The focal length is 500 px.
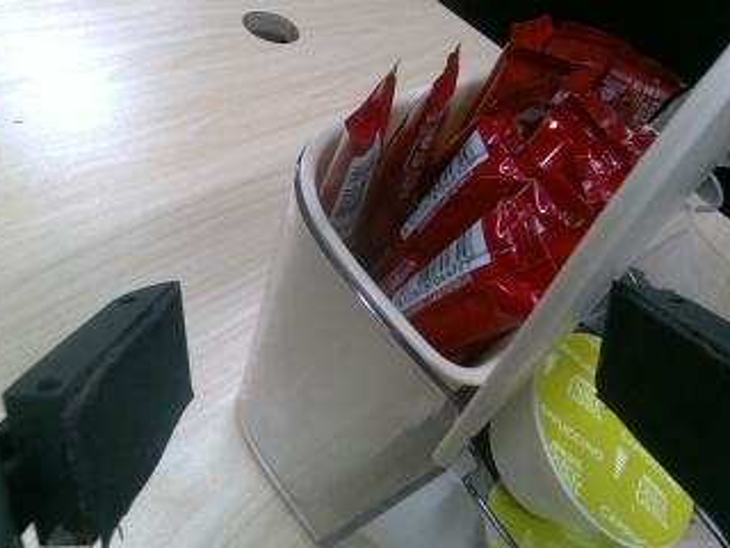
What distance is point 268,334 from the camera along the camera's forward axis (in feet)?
0.52

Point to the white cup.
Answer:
[338,377]

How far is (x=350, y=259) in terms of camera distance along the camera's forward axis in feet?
0.34

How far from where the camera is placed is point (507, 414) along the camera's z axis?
0.13 m

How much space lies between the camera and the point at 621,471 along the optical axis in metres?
0.12

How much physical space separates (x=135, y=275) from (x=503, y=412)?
18.3 cm

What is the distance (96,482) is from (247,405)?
5.33 inches

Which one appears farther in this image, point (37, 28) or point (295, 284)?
point (37, 28)

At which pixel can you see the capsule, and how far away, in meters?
[605, 455], 0.124 meters

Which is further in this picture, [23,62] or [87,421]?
[23,62]

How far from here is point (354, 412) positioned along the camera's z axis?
0.413 ft

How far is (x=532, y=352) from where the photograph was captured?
2.72 inches

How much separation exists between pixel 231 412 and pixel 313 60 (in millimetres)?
307

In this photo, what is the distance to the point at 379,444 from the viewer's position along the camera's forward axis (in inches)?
4.84

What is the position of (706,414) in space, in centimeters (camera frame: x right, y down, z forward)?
(4.7, 2.0, 7.1)

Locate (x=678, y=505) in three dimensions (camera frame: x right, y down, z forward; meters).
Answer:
(0.079, 0.059, 0.128)

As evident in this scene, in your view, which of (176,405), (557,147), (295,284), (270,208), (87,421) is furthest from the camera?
(270,208)

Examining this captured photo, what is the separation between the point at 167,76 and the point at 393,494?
12.45 inches

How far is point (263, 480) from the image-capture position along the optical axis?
201mm
